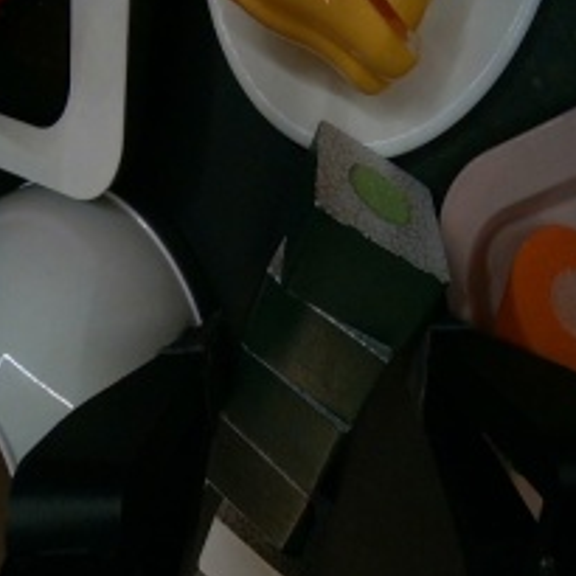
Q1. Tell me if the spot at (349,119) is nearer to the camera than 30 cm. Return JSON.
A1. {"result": true}

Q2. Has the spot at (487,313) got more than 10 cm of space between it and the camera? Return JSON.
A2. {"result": true}

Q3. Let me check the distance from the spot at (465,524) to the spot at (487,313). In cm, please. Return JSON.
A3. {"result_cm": 4.9}

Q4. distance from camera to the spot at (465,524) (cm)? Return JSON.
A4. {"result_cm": 10.5}

